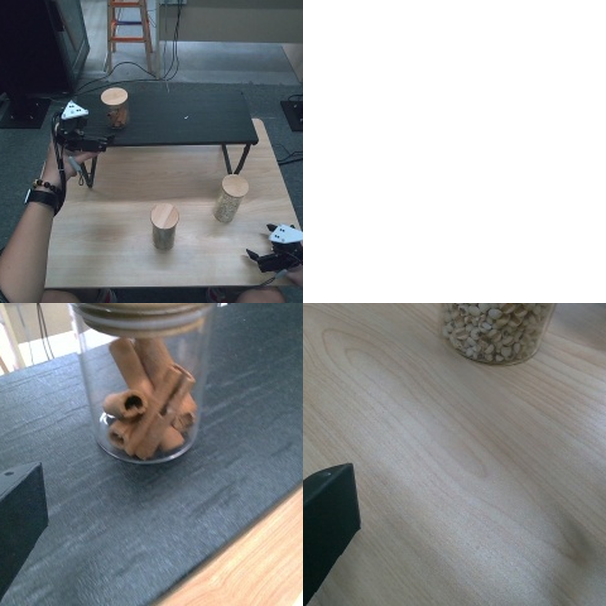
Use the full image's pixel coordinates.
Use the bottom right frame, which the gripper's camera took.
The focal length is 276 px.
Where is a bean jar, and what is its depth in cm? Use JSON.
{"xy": [494, 331], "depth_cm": 14.1}
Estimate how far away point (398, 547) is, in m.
0.102
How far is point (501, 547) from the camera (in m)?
0.105
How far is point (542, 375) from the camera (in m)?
0.159
